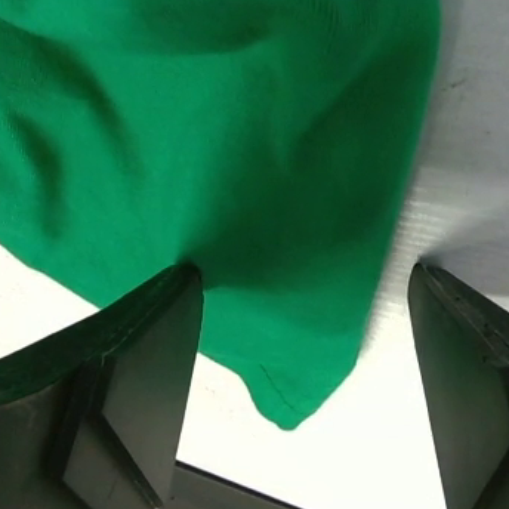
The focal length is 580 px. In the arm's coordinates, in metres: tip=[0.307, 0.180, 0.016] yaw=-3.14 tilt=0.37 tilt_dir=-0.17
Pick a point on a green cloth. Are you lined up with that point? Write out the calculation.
Green cloth: pixel (188, 33)
Where the gripper would land: (294, 268)
Error right in the picture ≈ -0.017 m
Error up in the picture ≈ 0.067 m
Picture right, in the arm's axes = (cos(yaw), sin(yaw)) = (cos(-3.14), sin(-3.14)) = (-1.000, -0.002)
Picture up, in the arm's axes = (-sin(yaw), cos(yaw)) = (0.002, -1.000)
Move = error right × picture right + error up × picture up = -0.017 × (-1.000, -0.002) + 0.067 × (0.002, -1.000) = (0.017, -0.067) m
Target = tip + move = (0.307, 0.180) + (0.017, -0.067) = (0.324, 0.113) m
Distance to move = √(0.017² + (-0.067)²) = 0.069 m
Lined up (within 0.02 m)? 0.069 ≥ 0.02, so no
